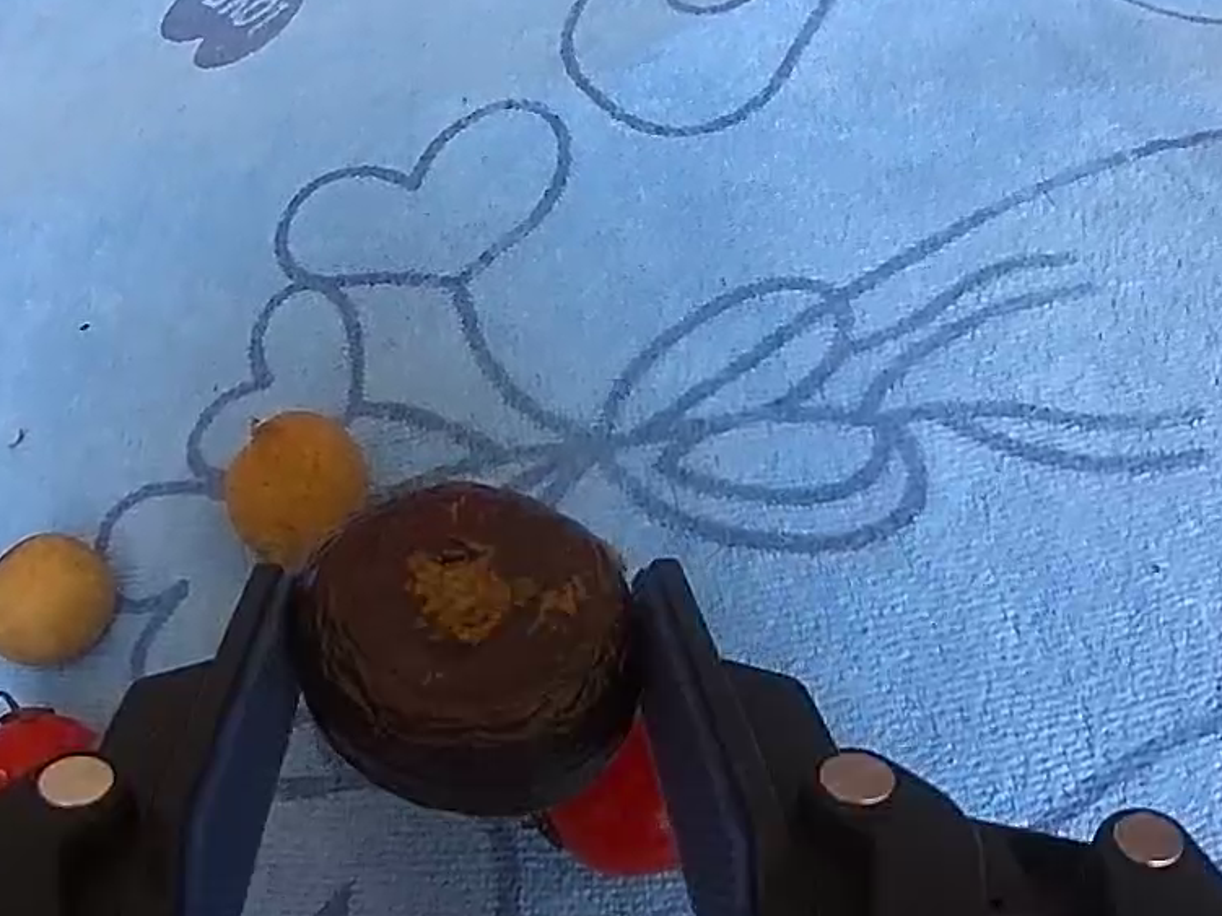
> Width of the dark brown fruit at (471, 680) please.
That'd be about 3.7cm.
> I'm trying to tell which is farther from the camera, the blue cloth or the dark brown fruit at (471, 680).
That's the blue cloth.
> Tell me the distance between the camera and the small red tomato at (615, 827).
I'd say 11.9cm.
